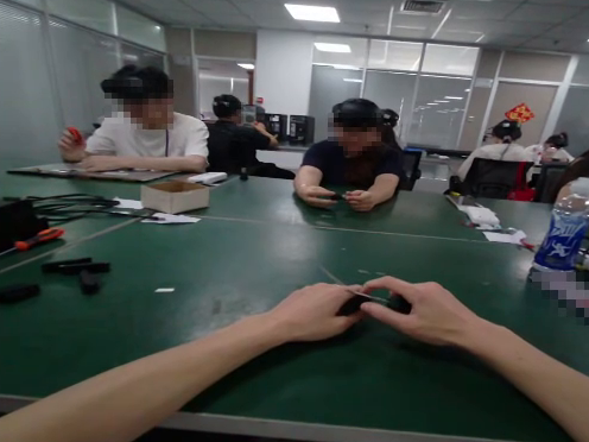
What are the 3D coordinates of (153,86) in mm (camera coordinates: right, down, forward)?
(-509, -667, 1458)

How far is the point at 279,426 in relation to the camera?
308 mm

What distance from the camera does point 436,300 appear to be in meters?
0.378

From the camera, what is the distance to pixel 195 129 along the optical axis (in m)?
1.589

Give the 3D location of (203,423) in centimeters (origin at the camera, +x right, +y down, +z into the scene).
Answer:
(-6.8, 21.1, 31.1)

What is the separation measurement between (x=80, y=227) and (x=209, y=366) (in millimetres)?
600

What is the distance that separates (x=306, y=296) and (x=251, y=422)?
0.149 meters

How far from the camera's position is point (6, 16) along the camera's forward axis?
3.875 meters

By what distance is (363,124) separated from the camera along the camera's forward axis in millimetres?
1177

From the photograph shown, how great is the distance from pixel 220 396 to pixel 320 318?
0.406ft

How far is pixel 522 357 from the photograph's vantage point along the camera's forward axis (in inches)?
12.36

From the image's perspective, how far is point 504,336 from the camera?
341 millimetres

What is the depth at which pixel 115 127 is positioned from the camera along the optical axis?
170.7 centimetres

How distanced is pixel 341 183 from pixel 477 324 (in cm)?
108.2

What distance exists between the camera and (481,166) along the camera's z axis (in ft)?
8.022

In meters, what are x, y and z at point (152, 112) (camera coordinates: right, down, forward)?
(-0.531, -0.555, 1.512)
